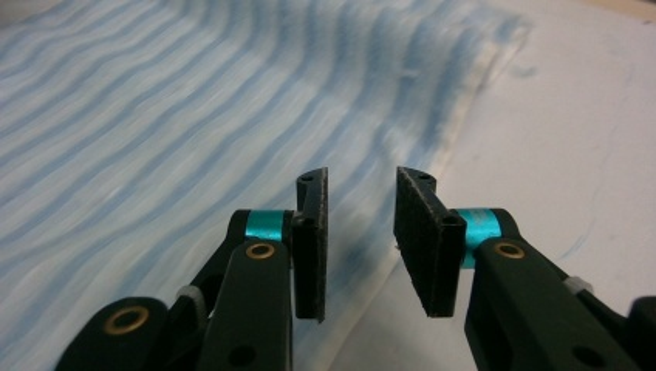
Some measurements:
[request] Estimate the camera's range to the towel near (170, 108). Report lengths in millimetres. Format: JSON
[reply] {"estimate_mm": 165}
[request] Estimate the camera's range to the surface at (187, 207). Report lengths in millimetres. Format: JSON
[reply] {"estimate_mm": 135}
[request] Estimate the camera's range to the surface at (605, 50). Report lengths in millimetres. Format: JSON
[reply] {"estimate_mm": 191}
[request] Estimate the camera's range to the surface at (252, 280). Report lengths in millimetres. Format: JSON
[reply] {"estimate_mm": 60}
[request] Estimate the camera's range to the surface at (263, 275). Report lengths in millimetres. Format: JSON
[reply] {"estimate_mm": 61}
